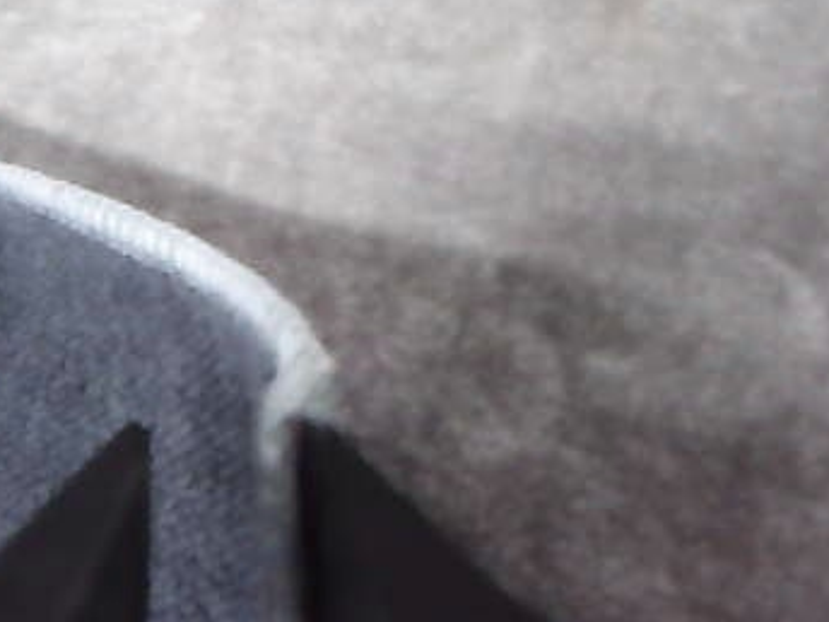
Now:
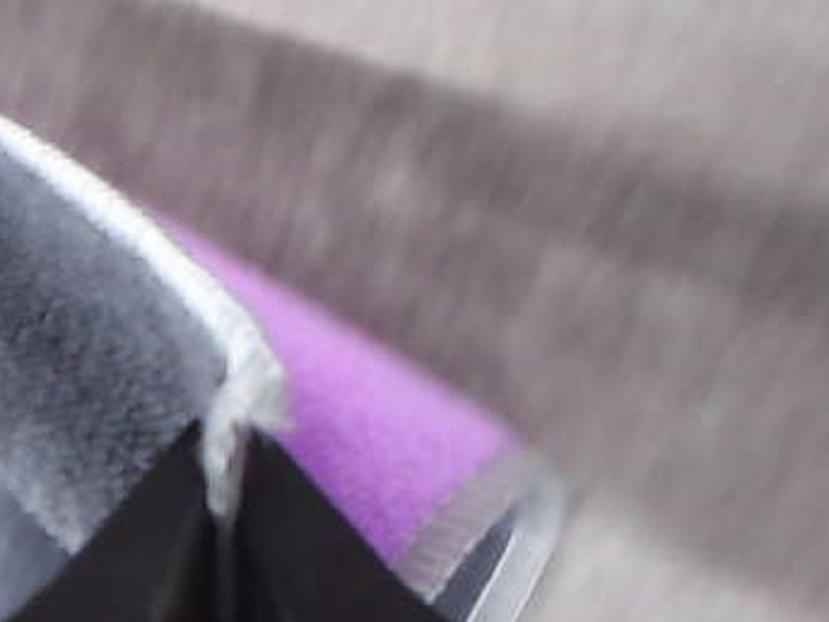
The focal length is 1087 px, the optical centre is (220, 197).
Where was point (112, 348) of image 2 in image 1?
moved
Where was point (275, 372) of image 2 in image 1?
moved
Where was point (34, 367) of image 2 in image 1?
moved
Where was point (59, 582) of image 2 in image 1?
on the gripper
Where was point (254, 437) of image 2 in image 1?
on the gripper
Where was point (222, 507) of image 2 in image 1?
on the gripper
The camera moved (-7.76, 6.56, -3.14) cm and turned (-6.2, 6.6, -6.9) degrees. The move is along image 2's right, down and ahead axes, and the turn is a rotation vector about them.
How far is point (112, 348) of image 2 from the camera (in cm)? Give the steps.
Match in image 1: it moved, so can't triangulate
Depth ≈ 15.1 cm
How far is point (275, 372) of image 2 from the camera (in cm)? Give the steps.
Match in image 1: it moved, so can't triangulate
Depth ≈ 11.8 cm
